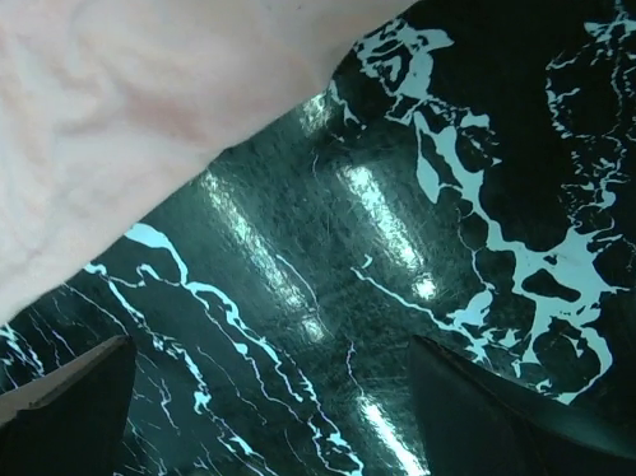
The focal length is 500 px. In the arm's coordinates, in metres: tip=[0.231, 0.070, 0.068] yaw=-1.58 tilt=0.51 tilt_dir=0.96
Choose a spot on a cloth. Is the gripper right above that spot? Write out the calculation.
Cloth: at (42, 106)
Going straight down, the gripper lands at: (334, 256)
Offset right in the picture ≈ -0.126 m
Offset up in the picture ≈ 0.047 m
Picture right, in the arm's axes = (cos(yaw), sin(yaw)) = (cos(-1.58), sin(-1.58)) = (-0.009, -1.000)
Picture up, in the arm's axes = (-sin(yaw), cos(yaw)) = (1.000, -0.009)
Move = offset right × picture right + offset up × picture up = -0.126 × (-0.009, -1.000) + 0.047 × (1.000, -0.009) = (0.048, 0.126) m
New position = tip + move = (0.231, 0.070) + (0.048, 0.126) = (0.279, 0.196) m
Distance to move = √(0.048² + 0.126²) = 0.135 m
Lined up (within 0.02 m)? 0.135 ≥ 0.02, so no
